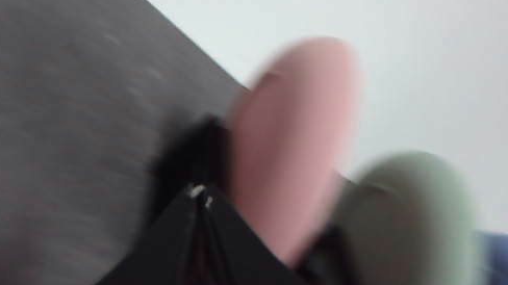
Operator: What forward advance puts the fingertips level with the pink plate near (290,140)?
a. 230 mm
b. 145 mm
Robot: b
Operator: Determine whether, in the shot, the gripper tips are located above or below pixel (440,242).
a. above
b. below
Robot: a
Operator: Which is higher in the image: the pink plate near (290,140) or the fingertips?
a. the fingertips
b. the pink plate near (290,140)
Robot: b
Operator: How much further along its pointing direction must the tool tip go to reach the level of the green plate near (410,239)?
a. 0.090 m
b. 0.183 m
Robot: b
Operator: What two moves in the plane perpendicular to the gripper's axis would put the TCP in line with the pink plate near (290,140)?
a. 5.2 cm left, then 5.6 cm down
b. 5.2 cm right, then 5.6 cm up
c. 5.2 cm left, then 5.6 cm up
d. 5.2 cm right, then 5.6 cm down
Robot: d
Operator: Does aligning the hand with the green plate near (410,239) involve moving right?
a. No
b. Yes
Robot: b
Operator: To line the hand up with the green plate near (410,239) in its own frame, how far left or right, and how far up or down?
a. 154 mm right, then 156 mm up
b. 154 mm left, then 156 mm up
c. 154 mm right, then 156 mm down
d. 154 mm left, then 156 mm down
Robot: c
